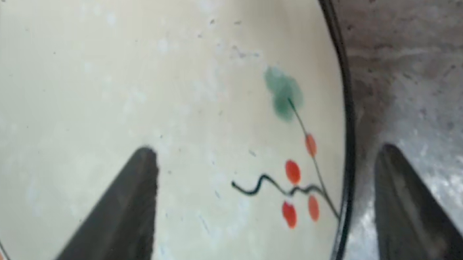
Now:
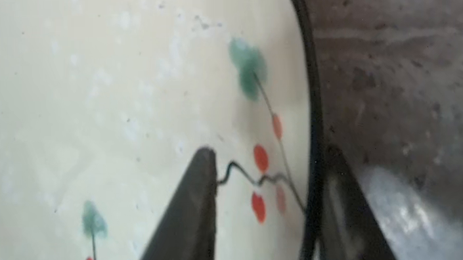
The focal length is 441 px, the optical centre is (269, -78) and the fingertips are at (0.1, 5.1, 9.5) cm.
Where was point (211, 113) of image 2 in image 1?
[244, 132]
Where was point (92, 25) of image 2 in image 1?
[128, 49]
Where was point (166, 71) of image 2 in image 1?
[202, 93]
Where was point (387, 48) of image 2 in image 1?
[384, 64]
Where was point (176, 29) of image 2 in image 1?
[214, 57]
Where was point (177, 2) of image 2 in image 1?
[216, 33]
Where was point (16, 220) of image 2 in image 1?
[38, 230]
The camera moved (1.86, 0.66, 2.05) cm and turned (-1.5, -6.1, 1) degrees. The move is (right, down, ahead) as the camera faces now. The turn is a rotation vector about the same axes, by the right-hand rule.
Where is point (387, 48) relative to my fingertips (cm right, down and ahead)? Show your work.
Same point in image 1: (384, 64)
Lens distortion: small
Corrected for the turn = (384, 64) rotated by (1.5, 6.1, -1) degrees = (437, 54)
Disparity in x = 437 − 387 = 50 px
Pixels from centre = 437 − 269 = 168 px
Depth = (focal length × move right − pixels from centre × move ahead) ÷ disparity = (441 × 1.86 − 168 × 2.05) ÷ 50 = (820.26 − 344.4) ÷ 50 = 475.86 ÷ 50 = 9.5 cm
Right of the camera ≈ 2.6 cm
Down from the camera ≈ 2.5 cm
From the fingertips = (right, down, depth) − fingertips = (2.6, 2.5, 9.5) − (0.1, 5.1, 9.5) = (2.5, -2.6, 0.0) cm
Would closing now pinch that exact spot? no
